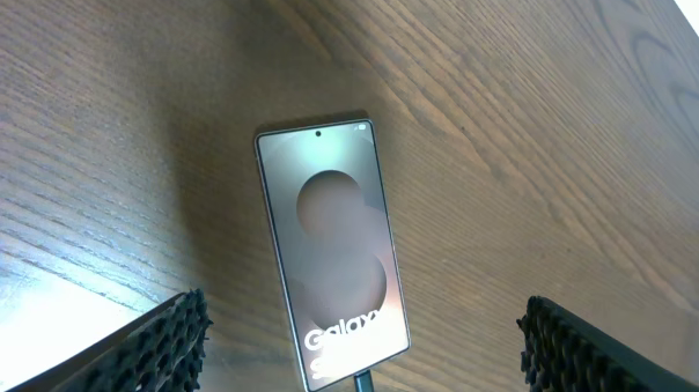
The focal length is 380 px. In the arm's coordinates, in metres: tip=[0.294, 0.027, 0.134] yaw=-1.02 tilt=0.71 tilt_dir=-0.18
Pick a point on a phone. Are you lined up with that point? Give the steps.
Phone: pixel (319, 170)
Spot straight below the gripper: (248, 251)
Offset right in the picture ≈ 0.039 m
Offset up in the picture ≈ 0.049 m
Picture right, in the arm's axes = (cos(yaw), sin(yaw)) = (cos(-1.02), sin(-1.02)) = (0.523, -0.852)
Picture up, in the arm's axes = (-sin(yaw), cos(yaw)) = (0.852, 0.523)
Move = offset right * picture right + offset up * picture up = 0.039 * (0.523, -0.852) + 0.049 * (0.852, 0.523) = (0.062, -0.008) m
Goal = tip + move = (0.294, 0.027) + (0.062, -0.008) = (0.356, 0.019) m
Length of the move = sqrt(0.062^2 + (-0.008)^2) = 0.063 m
Lined up (within 0.02 m)? 0.063 >= 0.02, so no
